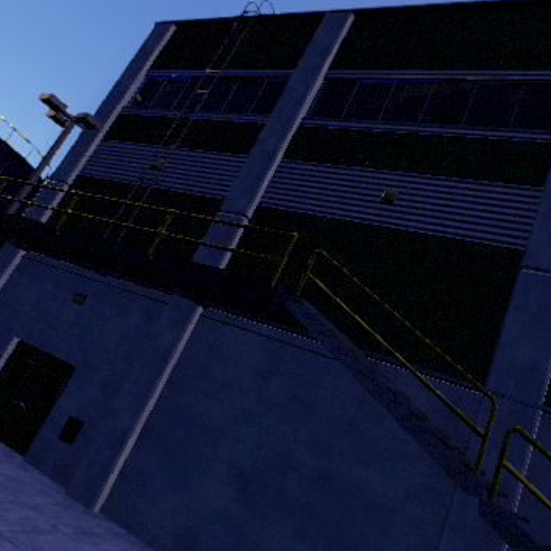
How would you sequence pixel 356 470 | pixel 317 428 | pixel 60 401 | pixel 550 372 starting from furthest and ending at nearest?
pixel 60 401 > pixel 317 428 > pixel 356 470 > pixel 550 372

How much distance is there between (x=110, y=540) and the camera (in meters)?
10.2

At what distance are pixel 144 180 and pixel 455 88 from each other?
9.74 metres

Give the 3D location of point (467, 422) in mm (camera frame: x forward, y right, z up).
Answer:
(6073, 2455, -1858)

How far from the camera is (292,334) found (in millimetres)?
11146

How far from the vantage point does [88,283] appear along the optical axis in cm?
1538

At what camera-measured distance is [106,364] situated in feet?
44.4

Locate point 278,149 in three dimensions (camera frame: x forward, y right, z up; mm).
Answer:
(13767, 175, 3487)

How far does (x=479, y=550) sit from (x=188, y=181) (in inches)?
473

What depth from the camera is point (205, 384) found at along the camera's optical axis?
38.5 feet

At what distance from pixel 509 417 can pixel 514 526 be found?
2.96m

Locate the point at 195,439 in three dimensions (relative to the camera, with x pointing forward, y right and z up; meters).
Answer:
(11.21, -1.60, -3.49)

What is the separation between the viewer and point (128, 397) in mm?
12389

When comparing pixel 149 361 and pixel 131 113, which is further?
pixel 131 113

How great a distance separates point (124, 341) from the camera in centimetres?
1362

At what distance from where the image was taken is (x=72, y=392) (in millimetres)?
13672

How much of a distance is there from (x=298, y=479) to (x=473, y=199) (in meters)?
6.80

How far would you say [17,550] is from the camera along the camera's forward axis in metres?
8.39

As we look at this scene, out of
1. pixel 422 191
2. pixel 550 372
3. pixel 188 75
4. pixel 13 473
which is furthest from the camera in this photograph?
pixel 188 75

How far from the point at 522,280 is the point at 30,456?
1218 centimetres

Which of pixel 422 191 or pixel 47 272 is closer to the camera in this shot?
pixel 422 191

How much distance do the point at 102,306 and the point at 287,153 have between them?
259 inches

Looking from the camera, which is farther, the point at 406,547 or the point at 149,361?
the point at 149,361
